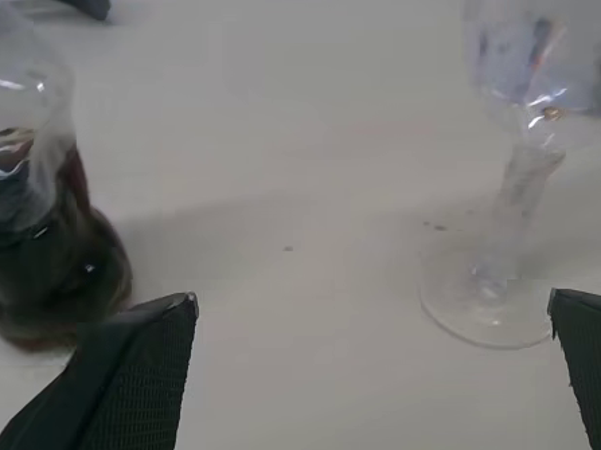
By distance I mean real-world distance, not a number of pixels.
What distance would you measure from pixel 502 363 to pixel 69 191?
0.585 feet

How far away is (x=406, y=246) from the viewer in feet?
0.85

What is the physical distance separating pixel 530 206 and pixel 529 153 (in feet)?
0.08

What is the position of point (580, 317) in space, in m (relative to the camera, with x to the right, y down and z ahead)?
(0.048, 0.016, 0.086)

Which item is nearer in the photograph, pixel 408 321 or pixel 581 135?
pixel 581 135

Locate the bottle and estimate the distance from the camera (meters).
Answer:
[14, 203], 0.168 meters

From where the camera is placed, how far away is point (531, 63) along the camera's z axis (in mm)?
151

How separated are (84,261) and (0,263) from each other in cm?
3.1

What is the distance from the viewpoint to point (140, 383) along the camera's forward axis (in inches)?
2.93

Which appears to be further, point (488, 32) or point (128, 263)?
point (128, 263)

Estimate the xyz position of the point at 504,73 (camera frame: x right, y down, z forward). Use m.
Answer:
(0.061, -0.046, 0.158)

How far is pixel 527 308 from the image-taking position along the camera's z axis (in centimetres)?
22.6

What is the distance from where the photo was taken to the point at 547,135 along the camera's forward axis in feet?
0.54

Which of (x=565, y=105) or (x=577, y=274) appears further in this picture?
(x=577, y=274)

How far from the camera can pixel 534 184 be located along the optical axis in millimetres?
189

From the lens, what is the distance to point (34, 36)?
0.555 ft

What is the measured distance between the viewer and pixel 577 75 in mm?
148

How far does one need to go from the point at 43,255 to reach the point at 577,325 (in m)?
0.17

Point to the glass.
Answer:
(551, 137)
